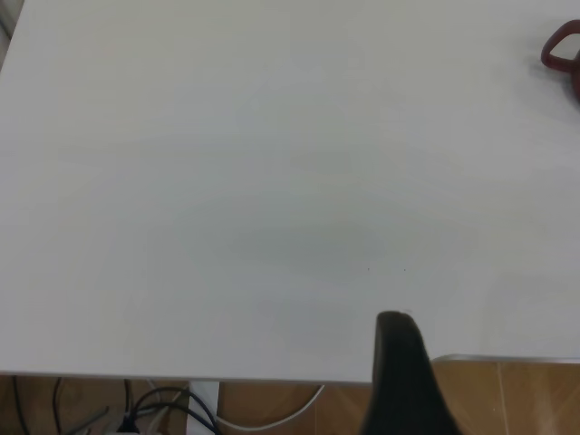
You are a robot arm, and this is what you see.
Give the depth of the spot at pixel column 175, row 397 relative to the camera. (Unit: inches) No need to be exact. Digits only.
54

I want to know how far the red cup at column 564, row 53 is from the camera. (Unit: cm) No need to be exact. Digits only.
60

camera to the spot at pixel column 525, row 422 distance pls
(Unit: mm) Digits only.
1287

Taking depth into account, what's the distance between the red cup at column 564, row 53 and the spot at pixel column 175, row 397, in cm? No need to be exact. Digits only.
115

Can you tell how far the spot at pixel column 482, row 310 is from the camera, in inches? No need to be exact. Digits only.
19

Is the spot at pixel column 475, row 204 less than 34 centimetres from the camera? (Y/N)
N

